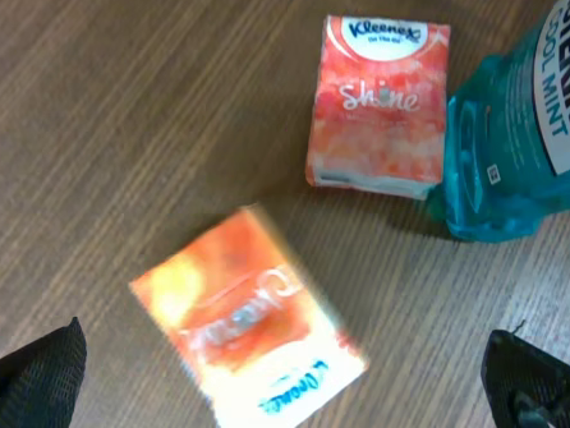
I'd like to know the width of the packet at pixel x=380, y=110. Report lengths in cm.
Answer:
5.1cm
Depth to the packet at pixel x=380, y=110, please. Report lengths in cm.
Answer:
16.6cm
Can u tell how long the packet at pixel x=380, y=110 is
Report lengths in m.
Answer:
0.072m
